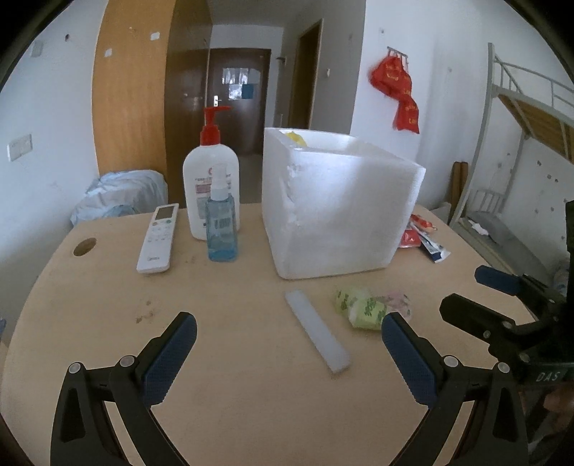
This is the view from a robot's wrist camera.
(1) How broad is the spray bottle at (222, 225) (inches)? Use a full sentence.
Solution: The real width of the spray bottle at (222, 225) is roughly 1.5 in.
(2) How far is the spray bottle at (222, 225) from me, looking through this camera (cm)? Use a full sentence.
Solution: Along the camera's viewing axis, the spray bottle at (222, 225) is 26.9 cm out.
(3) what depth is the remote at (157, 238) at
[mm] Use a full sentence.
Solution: The distance from the camera to the remote at (157, 238) is 295 mm.
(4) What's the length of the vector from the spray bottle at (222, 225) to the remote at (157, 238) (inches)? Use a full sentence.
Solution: The Euclidean distance from the spray bottle at (222, 225) to the remote at (157, 238) measures 4.7 in.
